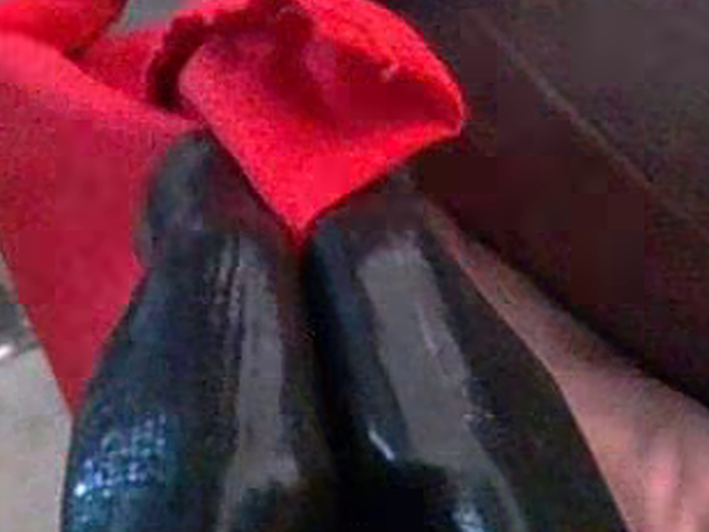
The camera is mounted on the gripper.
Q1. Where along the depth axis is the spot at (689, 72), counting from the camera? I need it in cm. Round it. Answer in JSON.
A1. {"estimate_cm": 31}

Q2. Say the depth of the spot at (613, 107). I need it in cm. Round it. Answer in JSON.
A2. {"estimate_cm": 33}

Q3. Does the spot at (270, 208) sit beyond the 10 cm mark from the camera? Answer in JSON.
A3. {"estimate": false}

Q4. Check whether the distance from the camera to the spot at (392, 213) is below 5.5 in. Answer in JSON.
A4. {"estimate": true}

